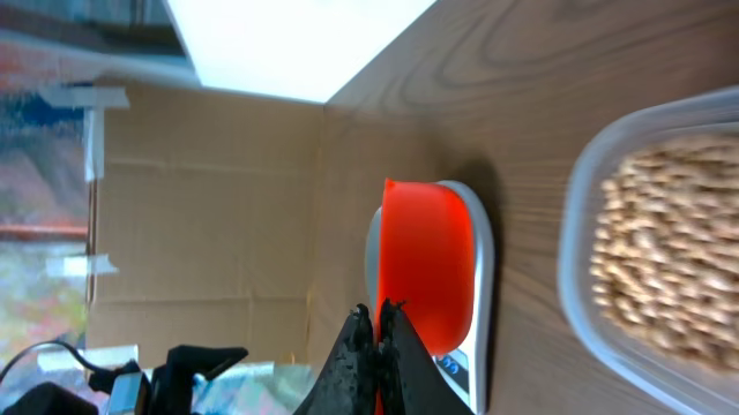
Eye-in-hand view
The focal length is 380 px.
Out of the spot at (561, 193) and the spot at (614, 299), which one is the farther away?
the spot at (561, 193)
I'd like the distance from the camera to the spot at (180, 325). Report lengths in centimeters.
106.5 cm
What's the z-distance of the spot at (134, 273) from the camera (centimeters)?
102.2 cm
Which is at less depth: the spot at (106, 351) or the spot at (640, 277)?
the spot at (640, 277)
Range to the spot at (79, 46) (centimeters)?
95.5 cm
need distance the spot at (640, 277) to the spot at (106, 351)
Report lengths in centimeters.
124.2 cm
